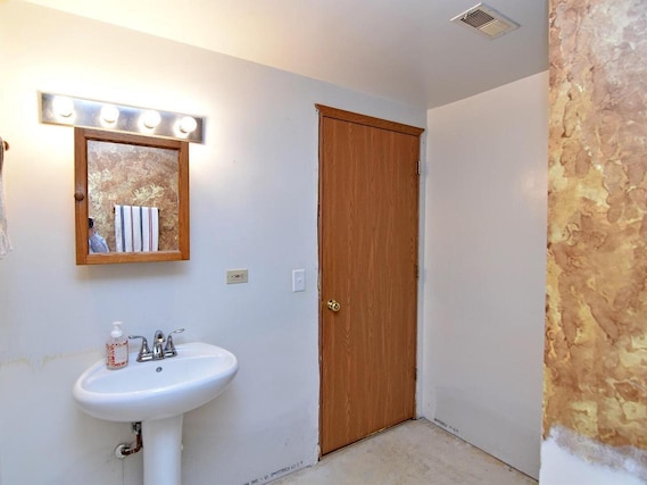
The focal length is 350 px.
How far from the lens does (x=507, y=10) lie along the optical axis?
4.72 feet

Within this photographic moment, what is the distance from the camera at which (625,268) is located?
0.83 meters

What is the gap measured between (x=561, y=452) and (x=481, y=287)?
57.2 inches

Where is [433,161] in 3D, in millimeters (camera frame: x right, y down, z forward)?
(818, -600, 2627)

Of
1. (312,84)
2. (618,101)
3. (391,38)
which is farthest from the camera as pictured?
(312,84)

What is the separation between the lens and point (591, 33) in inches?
35.0

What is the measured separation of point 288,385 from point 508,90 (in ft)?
7.22

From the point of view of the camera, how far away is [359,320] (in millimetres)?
2357

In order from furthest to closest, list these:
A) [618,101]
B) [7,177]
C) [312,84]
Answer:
[312,84] > [7,177] > [618,101]

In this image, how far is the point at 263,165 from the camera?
1.93 meters

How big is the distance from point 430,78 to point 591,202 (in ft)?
4.88

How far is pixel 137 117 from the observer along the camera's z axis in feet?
5.12

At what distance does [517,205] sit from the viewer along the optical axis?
2125mm

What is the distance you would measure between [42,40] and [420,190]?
2273 millimetres

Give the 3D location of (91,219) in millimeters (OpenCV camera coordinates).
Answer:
(-978, -96, 1472)

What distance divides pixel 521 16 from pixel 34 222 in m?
2.17

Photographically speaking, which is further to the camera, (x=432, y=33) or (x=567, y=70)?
(x=432, y=33)

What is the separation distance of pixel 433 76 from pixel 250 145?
1.14m

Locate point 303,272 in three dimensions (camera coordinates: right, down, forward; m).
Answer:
(-0.12, 0.18, 2.09)

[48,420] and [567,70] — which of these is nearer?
[567,70]

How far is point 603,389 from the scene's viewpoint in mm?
871

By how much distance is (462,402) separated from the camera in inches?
96.3

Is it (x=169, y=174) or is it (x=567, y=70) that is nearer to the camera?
(x=567, y=70)
